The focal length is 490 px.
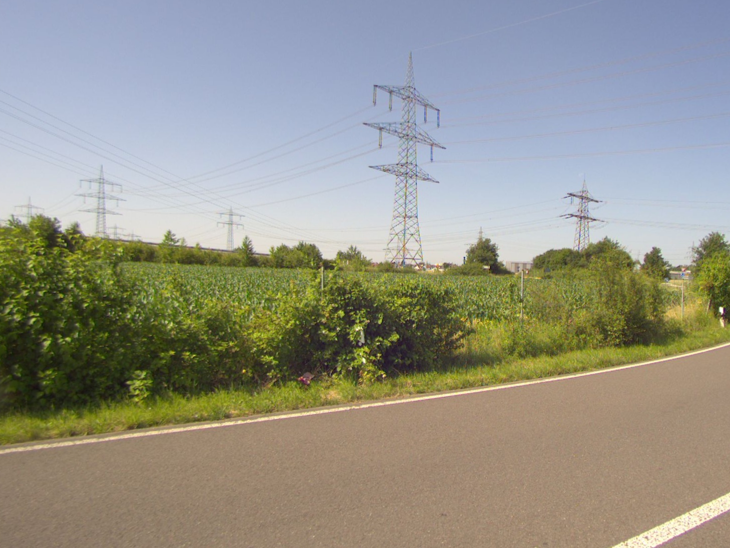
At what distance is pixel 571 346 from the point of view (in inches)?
474

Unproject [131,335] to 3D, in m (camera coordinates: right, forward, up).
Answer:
(-3.24, 7.09, -0.82)

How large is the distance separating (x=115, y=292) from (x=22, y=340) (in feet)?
3.80

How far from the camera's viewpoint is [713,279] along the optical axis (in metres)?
20.4

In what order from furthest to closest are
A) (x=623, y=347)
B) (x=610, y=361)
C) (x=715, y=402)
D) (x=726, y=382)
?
(x=623, y=347) → (x=610, y=361) → (x=726, y=382) → (x=715, y=402)

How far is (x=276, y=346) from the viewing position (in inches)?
316

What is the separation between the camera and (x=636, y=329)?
45.0 ft

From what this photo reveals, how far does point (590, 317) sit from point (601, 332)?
49cm

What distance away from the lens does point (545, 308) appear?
14.0 metres

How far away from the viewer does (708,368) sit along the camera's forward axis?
9225 millimetres

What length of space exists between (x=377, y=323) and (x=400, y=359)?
0.90m

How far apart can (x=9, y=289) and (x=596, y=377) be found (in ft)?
29.5

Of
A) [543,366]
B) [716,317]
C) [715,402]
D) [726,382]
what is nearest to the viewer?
[715,402]

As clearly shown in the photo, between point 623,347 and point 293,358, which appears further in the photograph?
point 623,347

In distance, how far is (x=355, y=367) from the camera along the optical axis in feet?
26.6

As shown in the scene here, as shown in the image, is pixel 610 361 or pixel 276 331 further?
pixel 610 361

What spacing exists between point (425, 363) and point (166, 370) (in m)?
4.30

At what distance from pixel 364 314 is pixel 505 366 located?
9.38ft

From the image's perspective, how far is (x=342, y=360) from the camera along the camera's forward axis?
7915mm

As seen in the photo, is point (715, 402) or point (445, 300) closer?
point (715, 402)

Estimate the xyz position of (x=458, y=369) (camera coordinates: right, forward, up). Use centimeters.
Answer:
(173, 892, -168)

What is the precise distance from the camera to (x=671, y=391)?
713cm

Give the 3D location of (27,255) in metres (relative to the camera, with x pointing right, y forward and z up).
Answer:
(-4.30, 6.60, 0.22)
